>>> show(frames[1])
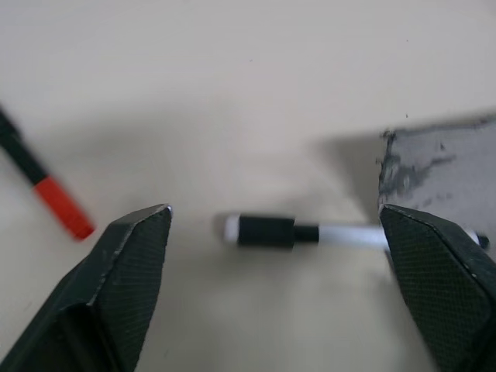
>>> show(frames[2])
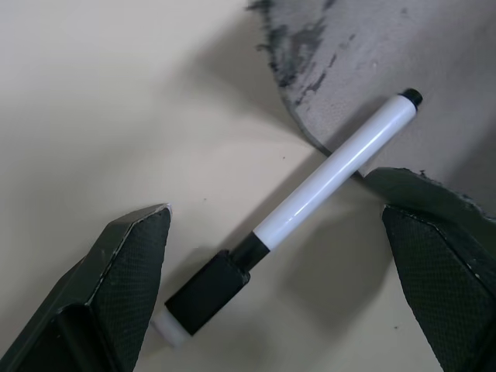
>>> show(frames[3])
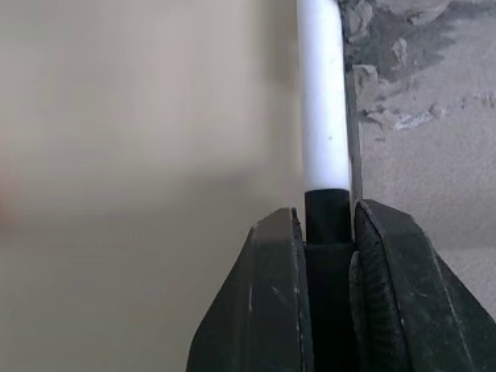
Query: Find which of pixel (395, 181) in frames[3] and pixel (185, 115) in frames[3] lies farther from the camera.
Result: Comparing how far pixel (395, 181) in frames[3] and pixel (185, 115) in frames[3] are from the camera, the farther is pixel (185, 115) in frames[3].
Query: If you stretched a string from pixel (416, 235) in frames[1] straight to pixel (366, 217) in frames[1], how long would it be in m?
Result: The distance from pixel (416, 235) in frames[1] to pixel (366, 217) in frames[1] is 0.068 m.
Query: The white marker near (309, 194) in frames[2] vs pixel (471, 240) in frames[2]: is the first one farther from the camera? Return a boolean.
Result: true
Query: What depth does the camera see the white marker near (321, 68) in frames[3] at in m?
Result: The photo places the white marker near (321, 68) in frames[3] at a depth of 0.101 m.
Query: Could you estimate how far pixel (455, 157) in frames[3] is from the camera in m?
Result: The distance from the camera to pixel (455, 157) in frames[3] is 0.101 m.
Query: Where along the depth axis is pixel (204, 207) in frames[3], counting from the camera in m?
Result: Looking through the camera, pixel (204, 207) in frames[3] is about 0.120 m away.
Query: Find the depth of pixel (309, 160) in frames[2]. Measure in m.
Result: In camera coordinates, pixel (309, 160) in frames[2] has a depth of 0.110 m.
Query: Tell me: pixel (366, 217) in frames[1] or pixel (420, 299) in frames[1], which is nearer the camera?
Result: Weighing pixel (366, 217) in frames[1] against pixel (420, 299) in frames[1] for camera distance, the nearer is pixel (420, 299) in frames[1].
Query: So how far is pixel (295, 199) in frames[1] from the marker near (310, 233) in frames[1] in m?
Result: The distance from pixel (295, 199) in frames[1] to the marker near (310, 233) in frames[1] is 0.020 m.
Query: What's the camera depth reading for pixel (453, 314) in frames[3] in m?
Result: Relative to the camera, pixel (453, 314) in frames[3] sits at a depth of 0.065 m.
